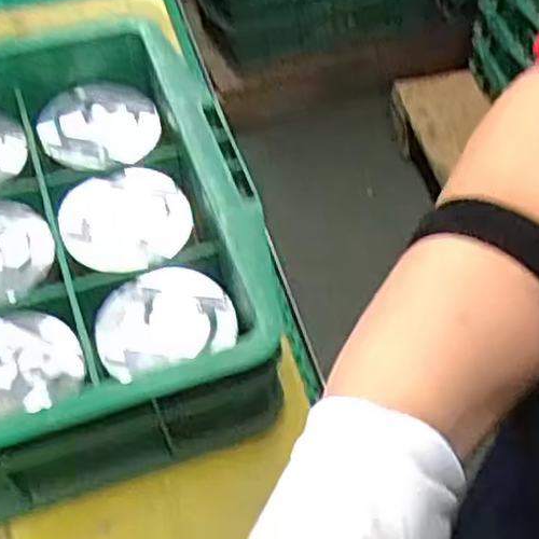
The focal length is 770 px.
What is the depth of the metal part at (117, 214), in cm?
53.0
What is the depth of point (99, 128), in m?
0.569
